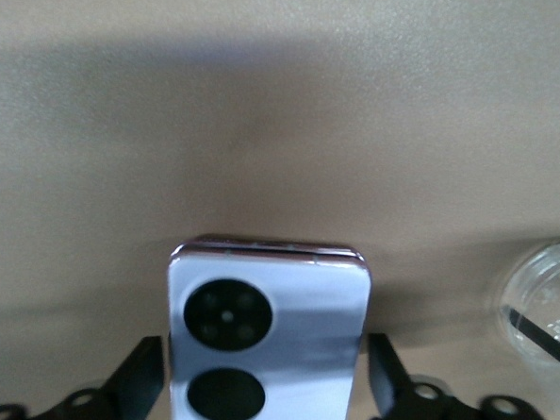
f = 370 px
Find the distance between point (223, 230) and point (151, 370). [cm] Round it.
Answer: 6
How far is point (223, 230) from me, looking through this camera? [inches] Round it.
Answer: 5
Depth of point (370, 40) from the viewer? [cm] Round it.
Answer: 11
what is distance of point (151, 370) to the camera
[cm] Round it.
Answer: 14
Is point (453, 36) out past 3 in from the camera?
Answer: Yes
